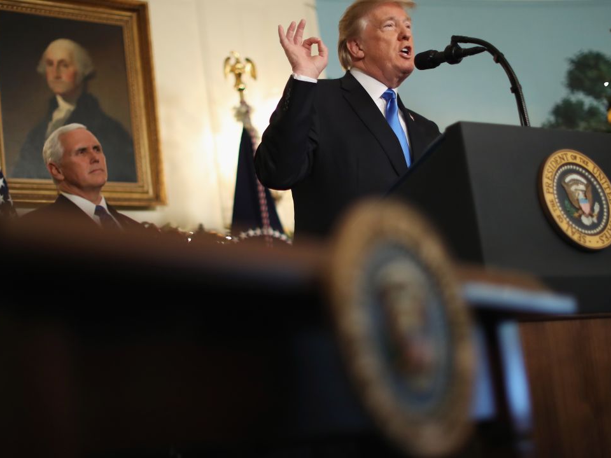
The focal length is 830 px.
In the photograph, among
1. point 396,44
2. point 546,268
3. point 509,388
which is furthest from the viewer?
point 396,44

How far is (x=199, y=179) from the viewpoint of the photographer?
5302 millimetres

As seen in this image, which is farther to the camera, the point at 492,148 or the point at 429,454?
the point at 492,148

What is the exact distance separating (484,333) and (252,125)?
4.40 meters

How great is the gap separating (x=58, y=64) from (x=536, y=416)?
4426 mm

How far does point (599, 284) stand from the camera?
1472mm

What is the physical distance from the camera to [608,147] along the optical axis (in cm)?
166

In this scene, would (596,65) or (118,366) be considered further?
(596,65)

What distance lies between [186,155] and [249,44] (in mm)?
949

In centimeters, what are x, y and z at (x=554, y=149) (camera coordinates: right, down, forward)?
(47, -15, 156)

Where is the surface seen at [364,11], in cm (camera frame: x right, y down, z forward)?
(18, -66, 252)

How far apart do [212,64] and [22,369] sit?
499 cm

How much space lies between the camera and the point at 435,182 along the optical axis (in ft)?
4.82

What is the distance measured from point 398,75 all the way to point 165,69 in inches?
129

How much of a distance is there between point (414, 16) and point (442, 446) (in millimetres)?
7850

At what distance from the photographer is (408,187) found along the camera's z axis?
1559mm

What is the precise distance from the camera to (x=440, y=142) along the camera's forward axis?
57.2 inches

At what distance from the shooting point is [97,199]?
12.5 feet

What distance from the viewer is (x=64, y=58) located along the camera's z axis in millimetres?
5082

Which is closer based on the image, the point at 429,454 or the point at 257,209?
the point at 429,454

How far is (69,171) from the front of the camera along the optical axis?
12.8 feet

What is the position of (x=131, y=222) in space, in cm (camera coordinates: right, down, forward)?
(-76, -3, 367)

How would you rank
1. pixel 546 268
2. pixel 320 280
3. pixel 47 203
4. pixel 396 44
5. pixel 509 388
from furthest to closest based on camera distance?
pixel 47 203
pixel 396 44
pixel 546 268
pixel 509 388
pixel 320 280
